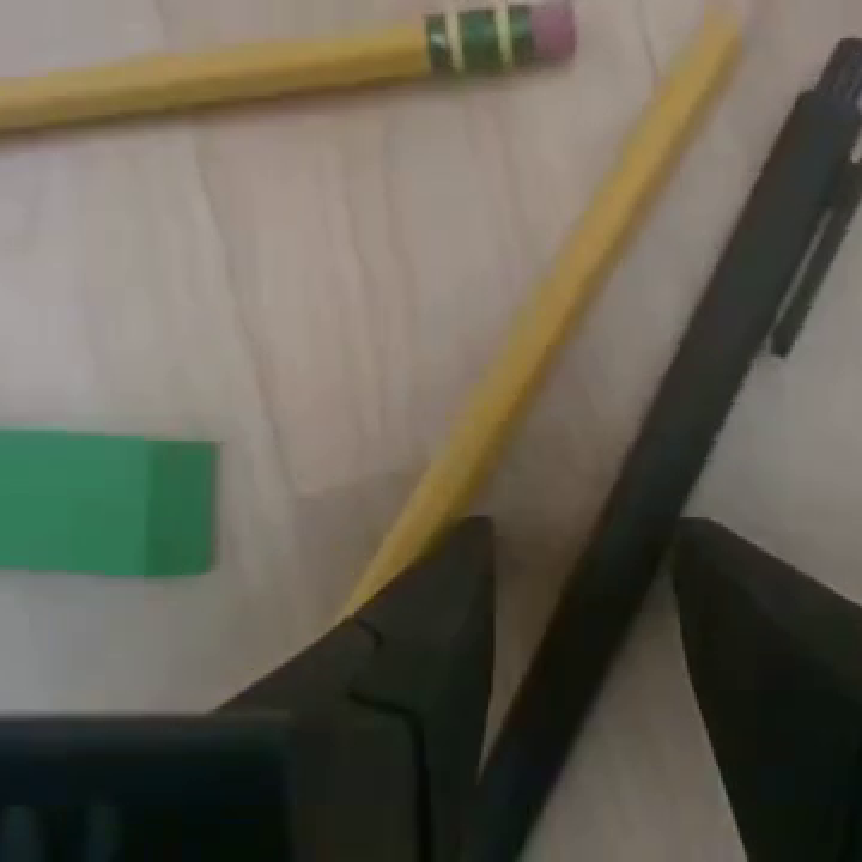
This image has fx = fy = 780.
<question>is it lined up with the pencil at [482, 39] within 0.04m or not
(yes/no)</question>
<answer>no</answer>
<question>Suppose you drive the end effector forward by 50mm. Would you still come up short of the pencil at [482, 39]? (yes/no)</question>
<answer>no</answer>
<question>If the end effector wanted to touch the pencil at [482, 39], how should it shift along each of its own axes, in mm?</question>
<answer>left by 16, up by 68, forward by 21</answer>
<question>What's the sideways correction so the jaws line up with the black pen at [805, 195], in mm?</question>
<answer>right by 26</answer>
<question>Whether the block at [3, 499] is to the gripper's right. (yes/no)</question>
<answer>no</answer>
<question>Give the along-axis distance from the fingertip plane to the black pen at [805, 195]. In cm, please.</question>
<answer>1.0</answer>
